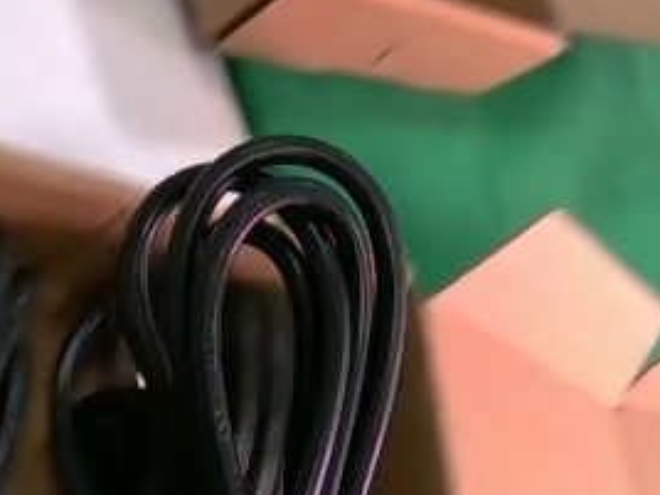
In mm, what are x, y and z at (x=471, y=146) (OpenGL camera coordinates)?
(64, 46, -445)

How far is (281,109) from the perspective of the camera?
1.204ft

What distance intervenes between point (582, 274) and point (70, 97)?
0.621ft

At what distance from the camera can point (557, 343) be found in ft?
1.267

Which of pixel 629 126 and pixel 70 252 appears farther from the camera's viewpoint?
pixel 629 126

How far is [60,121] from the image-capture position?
29.3 cm

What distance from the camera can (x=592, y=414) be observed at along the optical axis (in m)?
0.416

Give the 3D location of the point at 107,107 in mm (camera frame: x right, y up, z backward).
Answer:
(-73, 46, -309)

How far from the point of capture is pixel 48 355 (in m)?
0.241

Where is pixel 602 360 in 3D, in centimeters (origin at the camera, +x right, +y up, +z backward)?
(11.1, -4.6, -40.5)

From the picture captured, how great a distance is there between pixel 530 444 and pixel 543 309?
5.3cm

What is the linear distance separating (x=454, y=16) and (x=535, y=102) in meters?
0.144

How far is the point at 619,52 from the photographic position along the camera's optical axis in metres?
0.596

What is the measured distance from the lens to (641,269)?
0.509 m

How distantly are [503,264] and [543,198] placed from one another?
5.67 inches

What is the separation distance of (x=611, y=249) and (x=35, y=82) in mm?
312

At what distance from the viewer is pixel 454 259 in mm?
403

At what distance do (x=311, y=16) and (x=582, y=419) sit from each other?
0.661ft

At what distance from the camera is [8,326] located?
0.216 meters
